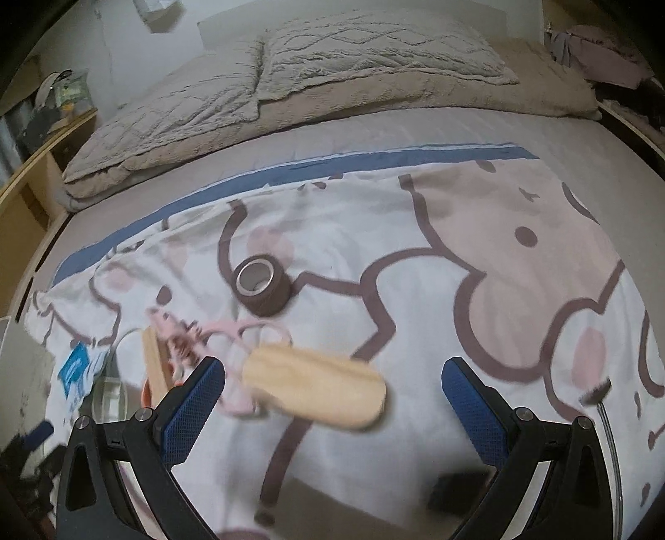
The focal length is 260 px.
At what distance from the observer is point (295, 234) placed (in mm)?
211

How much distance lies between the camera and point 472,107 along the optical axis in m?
0.434

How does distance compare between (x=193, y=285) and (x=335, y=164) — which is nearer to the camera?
(x=193, y=285)

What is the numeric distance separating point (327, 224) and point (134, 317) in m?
0.224

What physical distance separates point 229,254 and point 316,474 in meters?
0.188

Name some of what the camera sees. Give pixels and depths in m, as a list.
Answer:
- oval wooden block (314, 393): 0.130 m

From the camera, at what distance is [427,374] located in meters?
0.141

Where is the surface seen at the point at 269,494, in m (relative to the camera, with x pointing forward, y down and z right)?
(0.111, 0.125, -0.039)

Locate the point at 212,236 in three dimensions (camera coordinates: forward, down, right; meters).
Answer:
(0.218, -0.046, -0.116)

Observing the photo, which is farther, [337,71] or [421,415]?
[337,71]

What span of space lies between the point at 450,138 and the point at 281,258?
1.141 ft

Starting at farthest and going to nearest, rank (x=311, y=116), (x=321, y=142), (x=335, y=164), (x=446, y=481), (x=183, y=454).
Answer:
1. (x=311, y=116)
2. (x=321, y=142)
3. (x=335, y=164)
4. (x=446, y=481)
5. (x=183, y=454)

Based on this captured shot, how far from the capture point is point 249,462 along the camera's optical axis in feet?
0.410

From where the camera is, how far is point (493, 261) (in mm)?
176

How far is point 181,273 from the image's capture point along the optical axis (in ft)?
0.704

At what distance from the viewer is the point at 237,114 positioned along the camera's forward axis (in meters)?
0.438

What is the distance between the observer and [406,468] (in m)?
0.112

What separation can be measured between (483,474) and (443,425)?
44 mm
